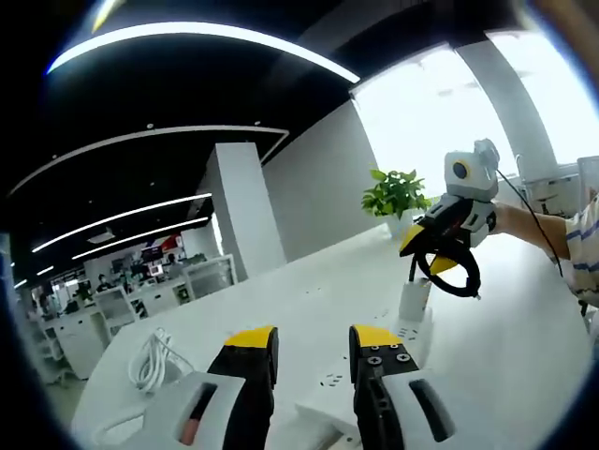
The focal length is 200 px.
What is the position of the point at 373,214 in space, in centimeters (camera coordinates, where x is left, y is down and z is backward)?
(-36.1, -11.6, -104.4)

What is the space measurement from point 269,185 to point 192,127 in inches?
85.52

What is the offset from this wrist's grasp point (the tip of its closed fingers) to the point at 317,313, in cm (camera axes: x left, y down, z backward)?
(-2.2, 11.1, -26.4)

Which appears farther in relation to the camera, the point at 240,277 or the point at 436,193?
the point at 240,277

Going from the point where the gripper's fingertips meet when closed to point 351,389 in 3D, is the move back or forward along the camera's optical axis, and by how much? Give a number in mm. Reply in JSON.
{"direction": "forward", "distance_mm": 32}

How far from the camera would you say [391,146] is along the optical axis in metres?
2.135

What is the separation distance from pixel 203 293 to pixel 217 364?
1602 millimetres

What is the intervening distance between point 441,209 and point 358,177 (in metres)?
2.494

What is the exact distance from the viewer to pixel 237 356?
0.235 feet

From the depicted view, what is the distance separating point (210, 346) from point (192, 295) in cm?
115.7

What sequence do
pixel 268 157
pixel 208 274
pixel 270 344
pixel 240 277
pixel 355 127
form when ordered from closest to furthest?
pixel 270 344
pixel 208 274
pixel 355 127
pixel 240 277
pixel 268 157

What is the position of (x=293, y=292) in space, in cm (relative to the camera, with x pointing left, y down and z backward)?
(4.4, 17.0, -56.9)

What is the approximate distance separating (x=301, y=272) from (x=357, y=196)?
2.077m

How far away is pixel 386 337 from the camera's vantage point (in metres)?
0.085

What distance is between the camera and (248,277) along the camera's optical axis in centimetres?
277.3

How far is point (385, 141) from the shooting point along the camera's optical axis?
2175 millimetres

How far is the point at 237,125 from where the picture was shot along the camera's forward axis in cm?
242.5

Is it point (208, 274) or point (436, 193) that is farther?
point (436, 193)

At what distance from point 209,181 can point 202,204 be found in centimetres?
212.1

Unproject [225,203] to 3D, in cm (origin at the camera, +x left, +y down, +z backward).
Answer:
(124.0, -47.0, -275.2)

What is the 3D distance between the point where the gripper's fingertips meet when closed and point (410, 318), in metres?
0.170

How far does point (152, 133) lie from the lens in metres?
1.648

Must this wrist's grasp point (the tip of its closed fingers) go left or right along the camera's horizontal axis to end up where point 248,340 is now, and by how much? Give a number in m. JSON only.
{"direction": "left", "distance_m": 0.027}

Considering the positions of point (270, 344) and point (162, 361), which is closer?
point (270, 344)

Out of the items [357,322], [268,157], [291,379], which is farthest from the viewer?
[268,157]

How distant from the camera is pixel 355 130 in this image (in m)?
2.391

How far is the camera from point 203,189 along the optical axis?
3955 mm
